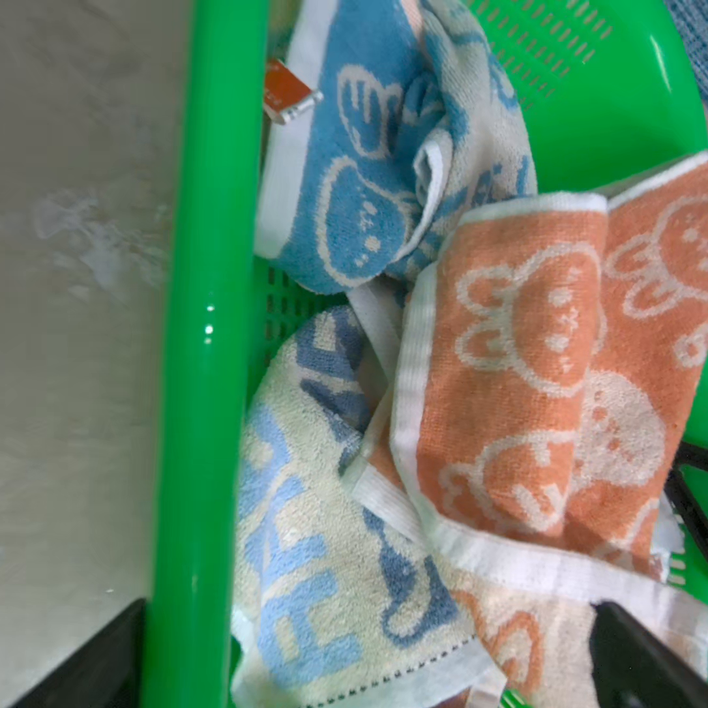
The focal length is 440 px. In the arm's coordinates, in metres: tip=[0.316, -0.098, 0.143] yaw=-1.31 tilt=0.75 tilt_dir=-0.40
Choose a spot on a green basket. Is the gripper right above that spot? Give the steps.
Green basket: pixel (594, 60)
Going straight down, the gripper lands at: (266, 545)
Gap right in the picture ≈ 0.154 m
Gap up in the picture ≈ 0.217 m
Picture right, in the arm's axes = (cos(yaw), sin(yaw)) = (cos(-1.31), sin(-1.31)) = (0.258, -0.966)
Picture up, in the arm's axes = (-sin(yaw), cos(yaw)) = (0.966, 0.258)
Move = gap right × picture right + gap up × picture up = 0.154 × (0.258, -0.966) + 0.217 × (0.966, 0.258) = (0.249, -0.093) m
Target = tip + move = (0.316, -0.098) + (0.249, -0.093) = (0.565, -0.191) m
Distance to move = √(0.249² + (-0.093)²) = 0.266 m
Lined up (within 0.02 m)? 0.266 ≥ 0.02, so no
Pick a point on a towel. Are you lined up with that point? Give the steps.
Towel: pixel (408, 148)
Going straight down, the gripper lands at: (266, 545)
Gap right in the picture ≈ 0.050 m
Gap up in the picture ≈ 0.150 m
Picture right, in the arm's axes = (cos(yaw), sin(yaw)) = (cos(-1.31), sin(-1.31)) = (0.258, -0.966)
Picture up, in the arm's axes = (-sin(yaw), cos(yaw)) = (0.966, 0.258)
Move = gap right × picture right + gap up × picture up = 0.050 × (0.258, -0.966) + 0.150 × (0.966, 0.258) = (0.158, -0.010) m
Target = tip + move = (0.316, -0.098) + (0.158, -0.010) = (0.474, -0.108) m
Distance to move = √(0.158² + (-0.010)²) = 0.158 m
Lined up (within 0.02 m)? 0.158 ≥ 0.02, so no
